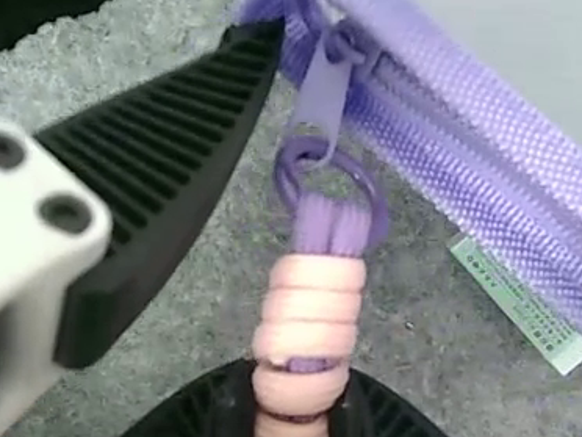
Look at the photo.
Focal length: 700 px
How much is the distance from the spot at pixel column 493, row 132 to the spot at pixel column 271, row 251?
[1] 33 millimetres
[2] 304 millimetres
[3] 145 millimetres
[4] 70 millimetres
[3] 145 millimetres
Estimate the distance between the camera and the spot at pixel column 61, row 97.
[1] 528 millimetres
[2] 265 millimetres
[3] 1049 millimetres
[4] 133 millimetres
[2] 265 millimetres
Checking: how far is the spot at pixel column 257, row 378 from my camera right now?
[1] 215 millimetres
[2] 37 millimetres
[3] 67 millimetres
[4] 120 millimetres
[4] 120 millimetres
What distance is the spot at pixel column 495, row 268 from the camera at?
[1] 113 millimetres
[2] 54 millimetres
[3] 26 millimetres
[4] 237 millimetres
[4] 237 millimetres
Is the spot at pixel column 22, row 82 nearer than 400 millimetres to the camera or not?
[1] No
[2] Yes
[2] Yes
